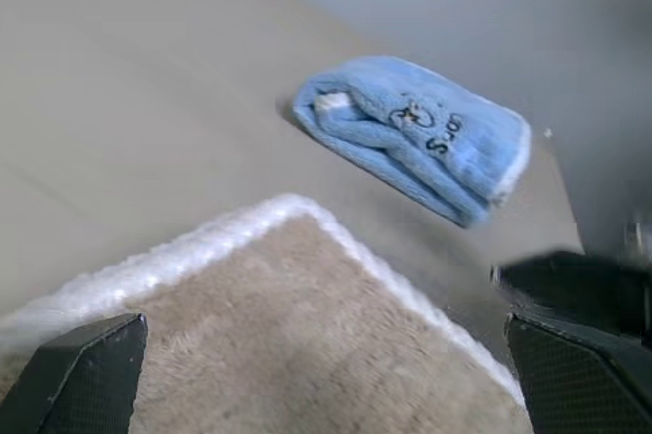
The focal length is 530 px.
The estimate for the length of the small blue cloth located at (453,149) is 147 millimeters.
